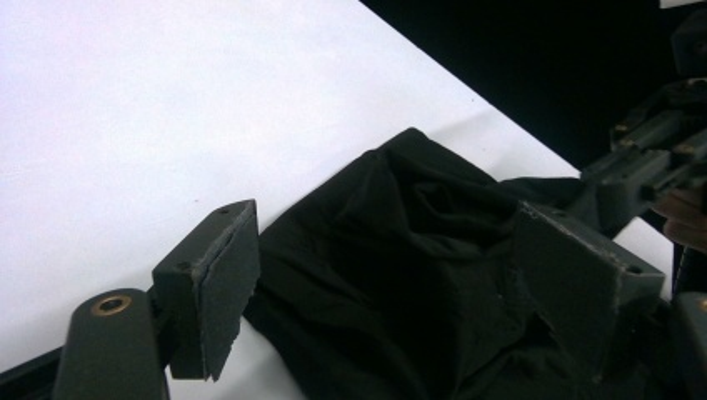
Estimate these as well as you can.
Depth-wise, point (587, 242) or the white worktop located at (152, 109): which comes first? Point (587, 242)
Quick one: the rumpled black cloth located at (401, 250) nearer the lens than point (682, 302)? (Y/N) N
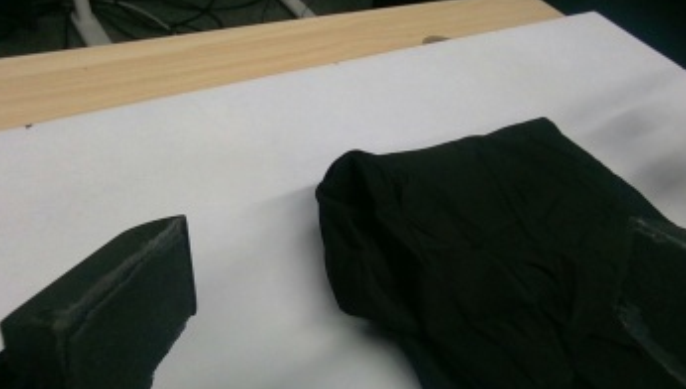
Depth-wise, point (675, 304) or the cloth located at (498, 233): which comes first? Point (675, 304)
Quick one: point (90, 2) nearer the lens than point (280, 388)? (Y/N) N
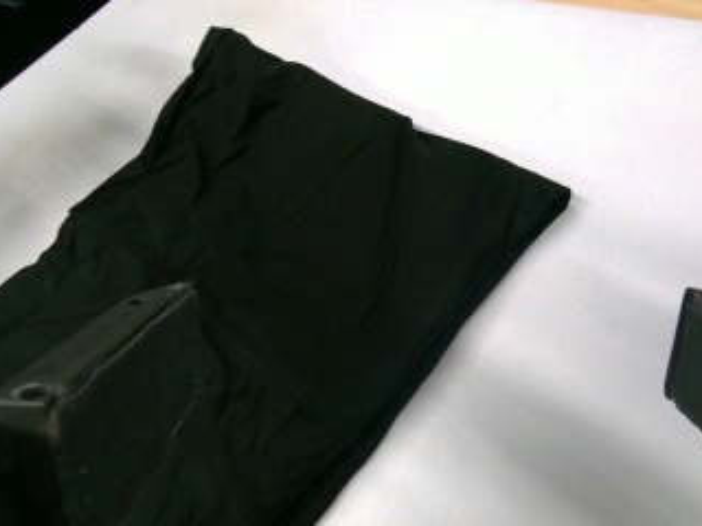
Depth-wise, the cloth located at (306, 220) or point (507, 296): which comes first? Point (507, 296)
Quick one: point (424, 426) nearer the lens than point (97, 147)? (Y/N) Y
